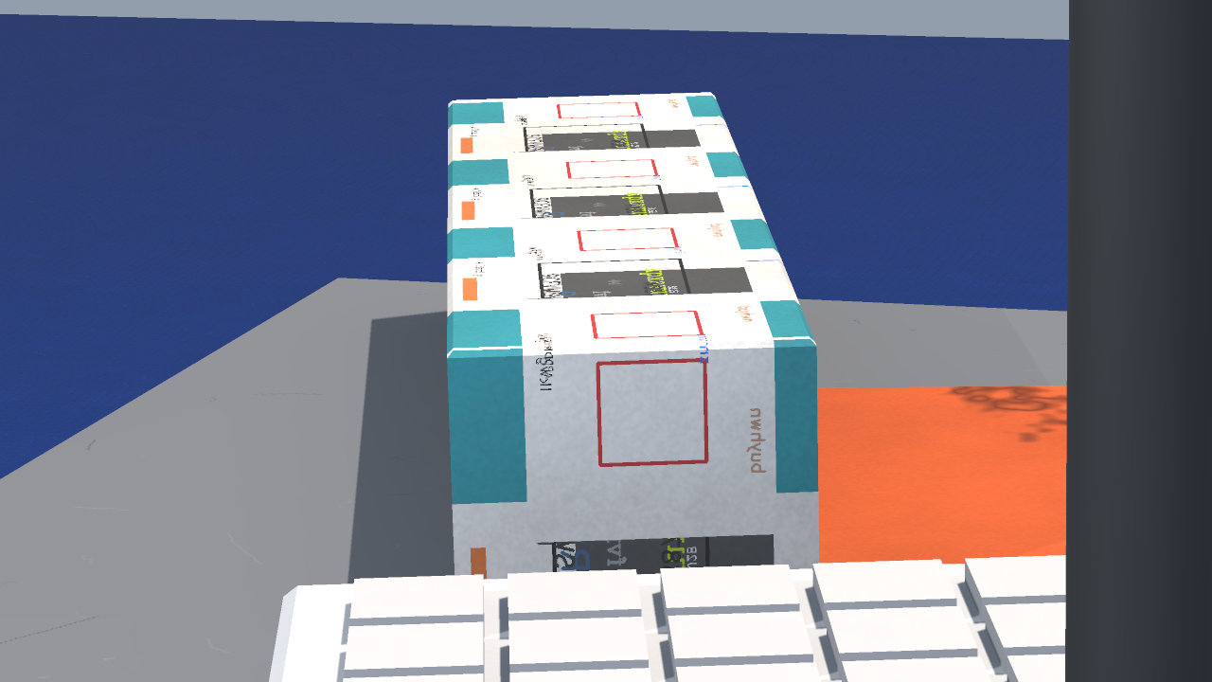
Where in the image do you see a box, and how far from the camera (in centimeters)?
(620, 345), 47.9 centimeters

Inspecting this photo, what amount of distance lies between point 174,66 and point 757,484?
442.5 centimetres

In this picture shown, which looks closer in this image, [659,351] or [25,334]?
[659,351]

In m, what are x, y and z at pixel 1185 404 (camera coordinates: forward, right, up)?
(0.275, 0.043, -0.005)

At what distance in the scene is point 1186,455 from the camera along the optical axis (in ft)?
0.906

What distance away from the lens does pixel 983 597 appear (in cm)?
44.3

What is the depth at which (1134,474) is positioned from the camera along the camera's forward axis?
276mm

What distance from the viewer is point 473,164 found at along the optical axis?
602 millimetres

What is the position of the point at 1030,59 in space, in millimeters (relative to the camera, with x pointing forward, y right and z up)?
(4746, 548, 364)

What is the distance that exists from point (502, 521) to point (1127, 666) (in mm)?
210

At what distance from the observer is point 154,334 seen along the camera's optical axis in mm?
3374

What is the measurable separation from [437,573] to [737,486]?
0.053 m

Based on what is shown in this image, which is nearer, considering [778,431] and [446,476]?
[778,431]

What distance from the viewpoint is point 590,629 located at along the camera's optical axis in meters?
0.434

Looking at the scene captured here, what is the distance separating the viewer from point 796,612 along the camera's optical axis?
43.9 cm

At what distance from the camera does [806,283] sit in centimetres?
351.4

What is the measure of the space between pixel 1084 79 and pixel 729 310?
0.226 meters

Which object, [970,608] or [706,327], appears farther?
[706,327]
